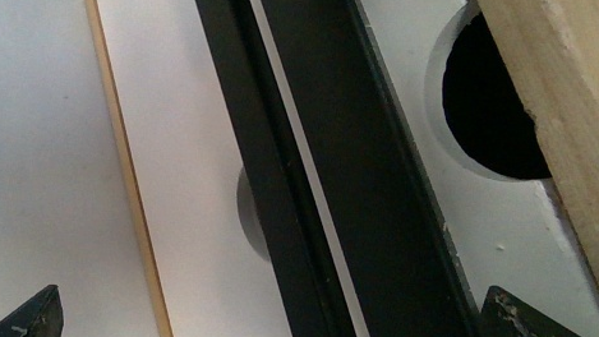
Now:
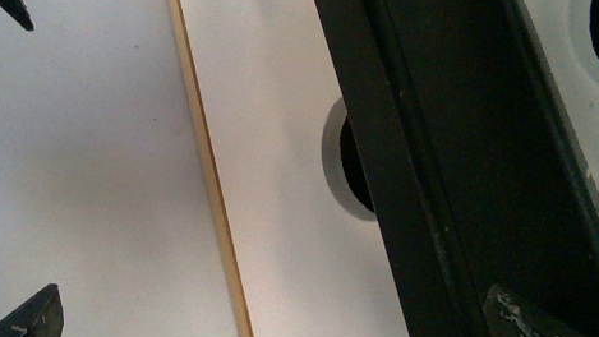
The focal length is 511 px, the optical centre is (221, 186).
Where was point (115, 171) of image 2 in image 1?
[45, 219]
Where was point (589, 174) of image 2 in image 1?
[445, 227]
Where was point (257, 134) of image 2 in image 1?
[181, 183]
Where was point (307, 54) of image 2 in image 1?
[223, 112]
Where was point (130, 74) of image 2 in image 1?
[60, 123]
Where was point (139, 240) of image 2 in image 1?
[69, 286]
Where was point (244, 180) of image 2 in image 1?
[171, 226]
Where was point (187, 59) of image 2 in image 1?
[116, 109]
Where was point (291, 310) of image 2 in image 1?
out of view
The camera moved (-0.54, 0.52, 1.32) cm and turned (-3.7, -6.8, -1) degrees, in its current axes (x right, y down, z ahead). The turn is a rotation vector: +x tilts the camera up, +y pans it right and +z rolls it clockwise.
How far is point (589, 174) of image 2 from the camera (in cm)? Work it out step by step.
In image 1: (445, 227)
Lens distortion: small
Without the rotation = (445, 227) rotated by (3.7, 6.8, 1) degrees = (520, 200)
Shift in x = 520 - 589 = -69 px
Pixels from centre = 520 - 221 = 299 px
Depth = (focal length * move right - pixels from centre * move ahead) / shift = (511 * (-0.54) - 299 * 1.32) / (-69) = (-275.94 - 394.68) / (-69) = -670.62 / (-69) = 9.7 cm
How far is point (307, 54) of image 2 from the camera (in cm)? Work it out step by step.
In image 1: (223, 112)
Lens distortion: small
Without the rotation = (223, 112) rotated by (3.7, 6.8, 1) degrees = (286, 78)
Shift in y = 78 - 54 = 24 px
Pixels from centre = 78 - 186 = -108 px
Depth = (focal length * move down - pixels from centre * move ahead) / shift = (511 * 0.52 - (-108) * 1.32) / 24 = (265.72 - (-142.56)) / 24 = 408.28 / 24 = 17.0 cm
